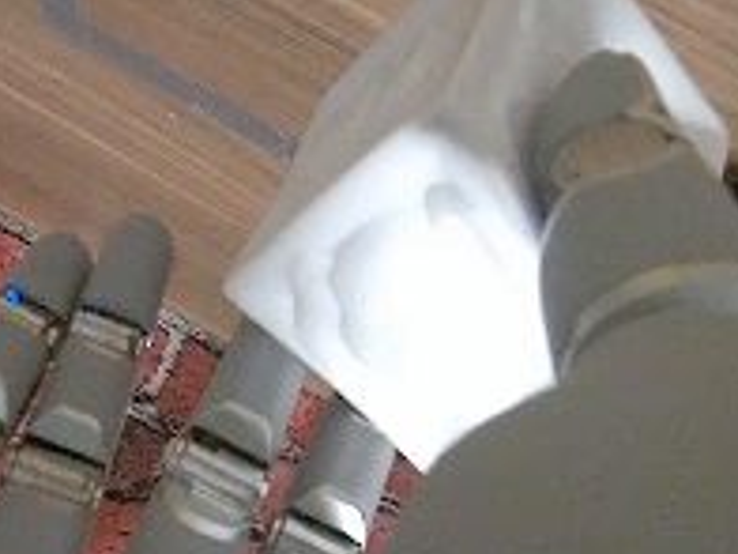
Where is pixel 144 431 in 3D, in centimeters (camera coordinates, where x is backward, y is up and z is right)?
(-61.2, -10.8, -17.1)

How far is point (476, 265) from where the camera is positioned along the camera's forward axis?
0.403ft

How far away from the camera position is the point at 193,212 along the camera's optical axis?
1.588ft

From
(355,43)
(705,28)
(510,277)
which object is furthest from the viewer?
(355,43)

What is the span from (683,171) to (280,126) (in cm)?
30.1

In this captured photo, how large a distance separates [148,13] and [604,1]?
0.850 feet

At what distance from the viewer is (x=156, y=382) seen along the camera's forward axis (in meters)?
0.626

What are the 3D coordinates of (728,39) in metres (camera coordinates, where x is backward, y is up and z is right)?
(-0.268, 0.057, 0.096)

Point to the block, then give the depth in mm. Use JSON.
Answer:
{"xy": [465, 228], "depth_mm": 120}

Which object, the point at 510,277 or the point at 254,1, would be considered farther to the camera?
the point at 254,1

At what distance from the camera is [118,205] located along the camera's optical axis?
1.704 ft

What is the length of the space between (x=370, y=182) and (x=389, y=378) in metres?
0.034

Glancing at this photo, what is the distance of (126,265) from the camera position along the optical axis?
15.9 cm

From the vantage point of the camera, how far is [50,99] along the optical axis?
0.456 meters

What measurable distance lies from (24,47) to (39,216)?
0.188 m

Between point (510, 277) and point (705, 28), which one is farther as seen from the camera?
point (705, 28)

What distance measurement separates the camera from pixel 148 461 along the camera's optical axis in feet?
1.988

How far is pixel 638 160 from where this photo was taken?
101 millimetres
